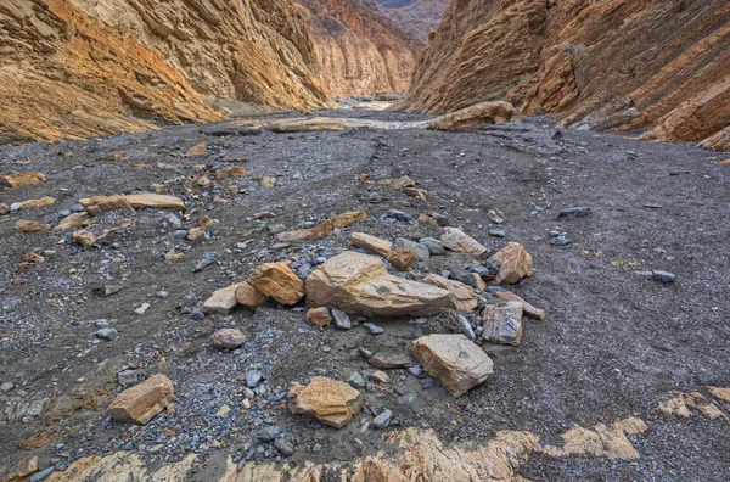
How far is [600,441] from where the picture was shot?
1.81m

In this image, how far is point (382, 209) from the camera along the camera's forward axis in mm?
4461

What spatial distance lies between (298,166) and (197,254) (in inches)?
131

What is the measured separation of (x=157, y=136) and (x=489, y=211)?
8.27 m

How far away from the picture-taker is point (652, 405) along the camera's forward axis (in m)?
1.99

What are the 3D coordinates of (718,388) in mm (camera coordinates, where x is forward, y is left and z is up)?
(2094, -2004, -838)

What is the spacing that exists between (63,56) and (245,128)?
193 inches

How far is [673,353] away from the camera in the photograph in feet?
7.83

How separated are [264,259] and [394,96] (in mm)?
52233

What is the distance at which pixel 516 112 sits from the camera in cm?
1482

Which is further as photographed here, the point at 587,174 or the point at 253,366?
the point at 587,174

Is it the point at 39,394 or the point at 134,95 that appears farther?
the point at 134,95

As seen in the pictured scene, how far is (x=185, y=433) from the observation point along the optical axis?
1798 mm

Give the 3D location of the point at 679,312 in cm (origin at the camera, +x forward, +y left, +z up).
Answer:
(281, -240, -54)

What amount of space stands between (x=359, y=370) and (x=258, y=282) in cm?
104

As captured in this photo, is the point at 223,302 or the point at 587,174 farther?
the point at 587,174

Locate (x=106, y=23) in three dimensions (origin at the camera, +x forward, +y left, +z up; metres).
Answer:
(11.91, 8.34, 7.01)

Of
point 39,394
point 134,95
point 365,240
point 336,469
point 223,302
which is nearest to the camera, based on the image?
point 336,469

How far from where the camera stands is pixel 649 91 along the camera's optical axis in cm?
923

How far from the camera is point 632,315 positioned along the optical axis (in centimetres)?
280

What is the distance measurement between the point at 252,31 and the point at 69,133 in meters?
15.2

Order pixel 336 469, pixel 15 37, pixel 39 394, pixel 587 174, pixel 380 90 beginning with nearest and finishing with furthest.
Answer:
pixel 336 469, pixel 39 394, pixel 587 174, pixel 15 37, pixel 380 90

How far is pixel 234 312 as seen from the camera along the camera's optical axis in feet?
8.92
